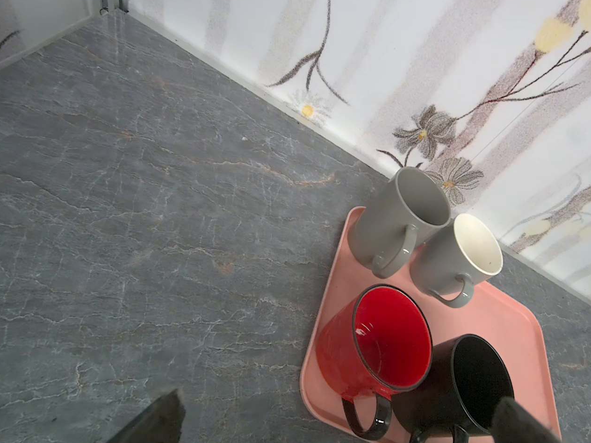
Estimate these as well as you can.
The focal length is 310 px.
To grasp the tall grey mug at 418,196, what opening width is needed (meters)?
0.07 m
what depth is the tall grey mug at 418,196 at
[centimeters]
39 cm
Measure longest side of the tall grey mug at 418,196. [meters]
0.13 m
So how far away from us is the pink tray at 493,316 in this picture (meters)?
0.49 m
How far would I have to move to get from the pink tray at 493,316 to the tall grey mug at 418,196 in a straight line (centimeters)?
24 cm
